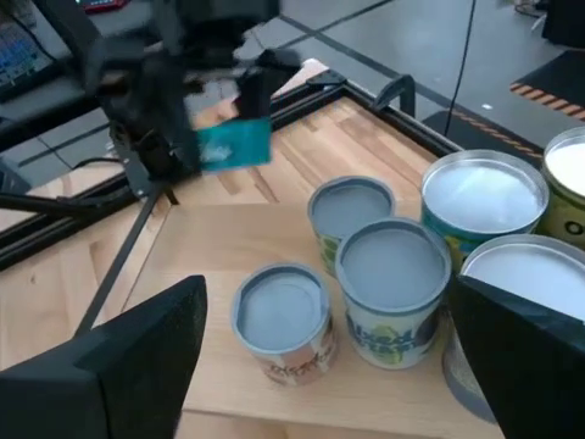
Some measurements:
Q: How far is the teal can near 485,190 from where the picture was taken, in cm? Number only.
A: 23
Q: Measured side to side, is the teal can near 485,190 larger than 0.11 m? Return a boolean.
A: False
